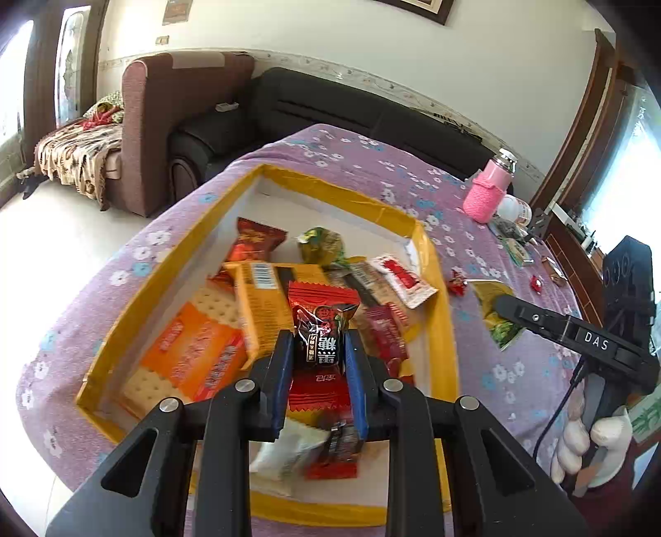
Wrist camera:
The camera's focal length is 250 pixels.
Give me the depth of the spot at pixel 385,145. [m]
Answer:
0.666 m
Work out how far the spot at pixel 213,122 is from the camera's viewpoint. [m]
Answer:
1.109 m
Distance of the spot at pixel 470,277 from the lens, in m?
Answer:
0.334 m
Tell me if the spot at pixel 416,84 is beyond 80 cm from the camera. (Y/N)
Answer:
Y
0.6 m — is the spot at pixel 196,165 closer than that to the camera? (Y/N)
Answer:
N
